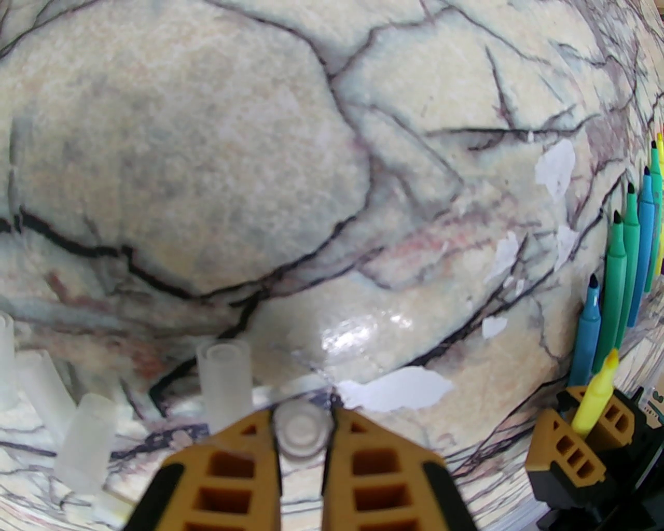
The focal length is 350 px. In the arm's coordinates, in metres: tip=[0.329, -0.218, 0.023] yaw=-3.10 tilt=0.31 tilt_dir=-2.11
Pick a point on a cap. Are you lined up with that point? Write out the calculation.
Cap: pixel (303, 427)
Spot straight below the gripper: (275, 386)
Offset right in the image ≈ 0.002 m
Offset up in the image ≈ 0.008 m (as if seen from straight overhead; perspective puts the point's pixel below the landing spot)
Image right, in the arm's axes = (cos(yaw), sin(yaw)) = (cos(-3.10), sin(-3.10)) = (-0.999, -0.042)
Image up, in the arm's axes = (-sin(yaw), cos(yaw)) = (0.042, -0.999)
Move = offset right × image right + offset up × image up = 0.002 × (-0.999, -0.042) + 0.008 × (0.042, -0.999) = (-0.002, -0.008) m
New position = tip + move = (0.329, -0.218) + (-0.002, -0.008) = (0.327, -0.226) m
Length of the move = √((-0.002)² + (-0.008)²) = 0.008 m
Lined up (within 0.02 m)? 0.008 < 0.02, so yes
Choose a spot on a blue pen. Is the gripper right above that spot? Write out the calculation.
Blue pen: pixel (579, 378)
Spot straight below the gripper: (275, 386)
Offset right in the image ≈ 0.183 m
Offset up in the image ≈ -0.039 m (as if seen from straight overhead; perspective puts the point's pixel above the landing spot)
Image right, in the arm's axes = (cos(yaw), sin(yaw)) = (cos(-3.10), sin(-3.10)) = (-0.999, -0.042)
Image up, in the arm's axes = (-sin(yaw), cos(yaw)) = (0.042, -0.999)
Move = offset right × image right + offset up × image up = 0.183 × (-0.999, -0.042) + (-0.039) × (0.042, -0.999) = (-0.184, 0.031) m
New position = tip + move = (0.329, -0.218) + (-0.184, 0.031) = (0.145, -0.187) m
Length of the move = √((-0.184)² + 0.031²) = 0.187 m
Lined up (within 0.02 m)? 0.187 ≥ 0.02, so no
